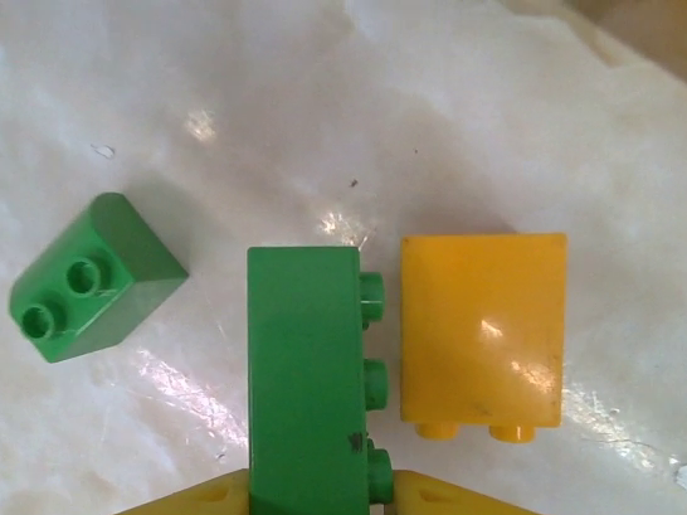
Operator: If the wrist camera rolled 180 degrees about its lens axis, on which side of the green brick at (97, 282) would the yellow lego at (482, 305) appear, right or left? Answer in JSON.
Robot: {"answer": "left"}
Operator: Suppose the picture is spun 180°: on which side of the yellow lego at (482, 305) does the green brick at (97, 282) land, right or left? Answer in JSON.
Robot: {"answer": "right"}
